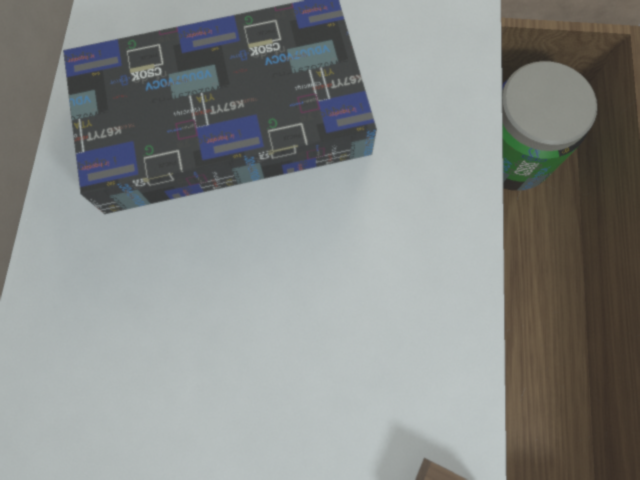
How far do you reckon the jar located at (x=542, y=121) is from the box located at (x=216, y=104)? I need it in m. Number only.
0.243
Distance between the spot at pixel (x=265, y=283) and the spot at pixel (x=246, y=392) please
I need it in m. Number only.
0.064
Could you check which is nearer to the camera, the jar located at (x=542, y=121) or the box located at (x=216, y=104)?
box
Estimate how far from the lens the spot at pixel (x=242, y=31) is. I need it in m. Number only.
0.340
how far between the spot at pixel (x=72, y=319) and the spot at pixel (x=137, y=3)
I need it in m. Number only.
0.225
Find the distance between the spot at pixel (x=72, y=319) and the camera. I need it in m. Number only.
0.329
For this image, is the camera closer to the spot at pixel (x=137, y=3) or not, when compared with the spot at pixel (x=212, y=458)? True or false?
false
